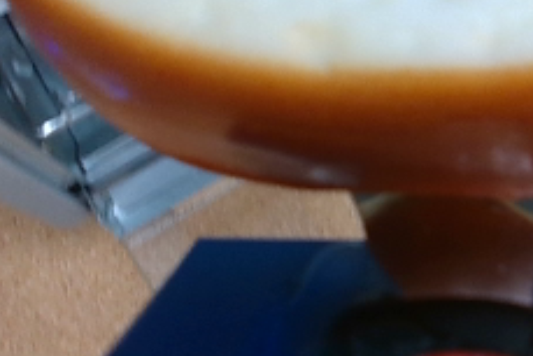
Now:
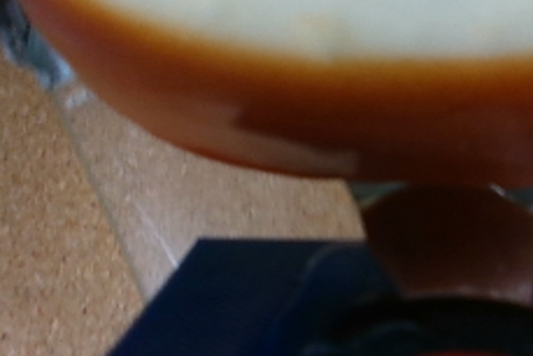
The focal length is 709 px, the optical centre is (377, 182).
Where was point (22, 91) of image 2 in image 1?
[78, 240]
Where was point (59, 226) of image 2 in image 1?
[111, 322]
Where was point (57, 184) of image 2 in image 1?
[107, 296]
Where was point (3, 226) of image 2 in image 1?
[74, 327]
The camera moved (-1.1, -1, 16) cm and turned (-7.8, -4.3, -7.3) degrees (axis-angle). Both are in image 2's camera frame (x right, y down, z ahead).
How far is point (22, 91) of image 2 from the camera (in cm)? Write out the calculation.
Same point in image 1: (78, 240)
Lens distortion: small
Corrected for the turn = (78, 240) rotated by (7.8, 4.3, 7.3) degrees = (140, 109)
Shift in x = 140 − 22 = 118 px
Pixels from centre = 140 − 377 = -237 px
Depth = (focal length × move right − pixels from centre × move ahead) ÷ shift = (709 × (-1.1) − (-237) × 16) ÷ 118 = (-779.9 − (-3792)) ÷ 118 = 3012.1 ÷ 118 = 25.5 cm
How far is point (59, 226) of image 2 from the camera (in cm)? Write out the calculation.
Same point in image 1: (111, 322)
Lens distortion: small
Corrected for the turn = (111, 322) rotated by (7.8, 4.3, 7.3) degrees = (164, 192)
Shift in x = 164 − 59 = 105 px
Pixels from centre = 164 − 377 = -213 px
Depth = (focal length × move right − pixels from centre × move ahead) ÷ shift = (709 × (-1.1) − (-213) × 16) ÷ 105 = (-779.9 − (-3408)) ÷ 105 = 2628.1 ÷ 105 = 25.0 cm
